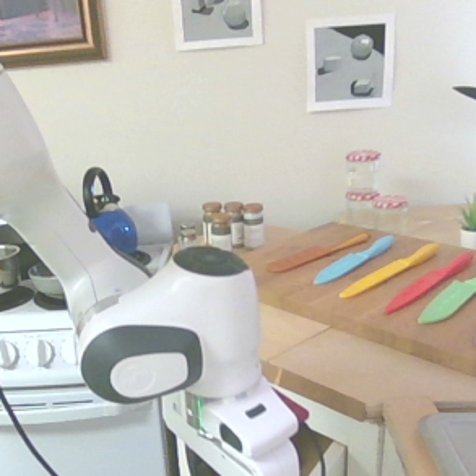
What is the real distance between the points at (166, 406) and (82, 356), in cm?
20.1
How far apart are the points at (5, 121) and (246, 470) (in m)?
0.40
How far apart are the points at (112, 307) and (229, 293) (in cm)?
10.7
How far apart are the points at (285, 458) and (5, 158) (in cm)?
37.2
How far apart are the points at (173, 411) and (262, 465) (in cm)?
16.5
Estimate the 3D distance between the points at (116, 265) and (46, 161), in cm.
17.5
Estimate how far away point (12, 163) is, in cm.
46.2
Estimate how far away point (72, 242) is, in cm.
62.3
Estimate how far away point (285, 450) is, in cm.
61.4
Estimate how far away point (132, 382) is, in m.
0.57
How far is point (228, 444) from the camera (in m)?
0.63
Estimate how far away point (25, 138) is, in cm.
46.7
